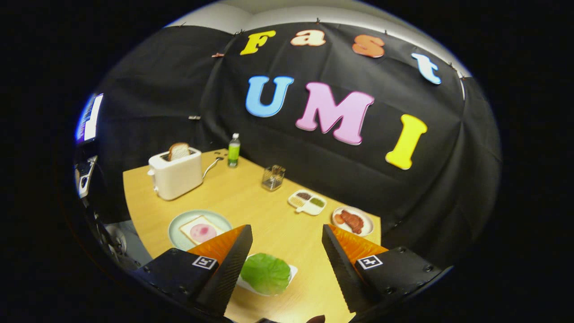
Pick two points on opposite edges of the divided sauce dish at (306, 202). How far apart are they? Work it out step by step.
Physical span ≈ 16.3 cm
Edge pixels: (289, 196), (323, 210)
Span in pixels = √((323 - 289)² + (210 - 196)²) = 37 px
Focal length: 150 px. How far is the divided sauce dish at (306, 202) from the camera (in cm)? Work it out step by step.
Distance from the camera = focal length · physical span / span in pixels = 150 · 16.3 / 37 = 66.1 cm
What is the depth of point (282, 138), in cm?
83.9
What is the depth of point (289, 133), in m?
0.813
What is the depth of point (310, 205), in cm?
61.8
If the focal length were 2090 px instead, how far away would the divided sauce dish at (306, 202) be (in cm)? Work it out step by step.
Distance from the camera = focal length · physical span / span in pixels = 2090 · 16.3 / 37 = 920.7 cm
